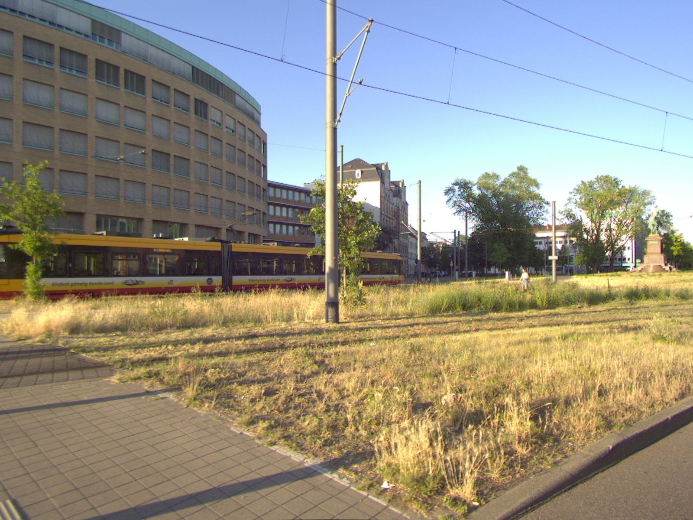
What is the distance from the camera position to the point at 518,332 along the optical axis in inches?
339

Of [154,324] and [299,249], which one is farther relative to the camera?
[299,249]

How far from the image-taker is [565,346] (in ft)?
23.1

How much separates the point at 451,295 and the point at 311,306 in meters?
5.32

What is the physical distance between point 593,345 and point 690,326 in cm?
422

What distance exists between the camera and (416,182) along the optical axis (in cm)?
4754

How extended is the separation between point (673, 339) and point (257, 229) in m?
58.4

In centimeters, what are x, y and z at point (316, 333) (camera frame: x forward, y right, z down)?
(896, -63, 148)

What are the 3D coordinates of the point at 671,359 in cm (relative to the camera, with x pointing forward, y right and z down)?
(630, 468, 138)

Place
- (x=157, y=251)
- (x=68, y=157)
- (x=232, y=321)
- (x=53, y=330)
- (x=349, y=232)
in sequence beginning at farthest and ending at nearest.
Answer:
(x=68, y=157), (x=157, y=251), (x=349, y=232), (x=232, y=321), (x=53, y=330)

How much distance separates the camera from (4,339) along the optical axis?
25.2ft

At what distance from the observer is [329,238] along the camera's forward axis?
38.2 feet

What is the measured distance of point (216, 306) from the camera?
38.0ft

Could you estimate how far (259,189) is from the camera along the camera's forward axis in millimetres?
63580

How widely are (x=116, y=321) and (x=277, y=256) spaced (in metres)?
21.1

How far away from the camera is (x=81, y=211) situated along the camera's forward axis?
38.8 metres

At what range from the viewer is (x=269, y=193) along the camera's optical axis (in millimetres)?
73658

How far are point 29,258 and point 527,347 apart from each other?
61.6ft

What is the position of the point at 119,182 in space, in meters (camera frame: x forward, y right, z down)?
(40.97, -22.15, -7.26)

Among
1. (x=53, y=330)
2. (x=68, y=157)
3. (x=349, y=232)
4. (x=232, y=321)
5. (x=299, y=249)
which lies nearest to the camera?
(x=53, y=330)

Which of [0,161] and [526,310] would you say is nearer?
[526,310]

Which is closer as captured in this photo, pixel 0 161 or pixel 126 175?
pixel 0 161

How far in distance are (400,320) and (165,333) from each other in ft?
19.1
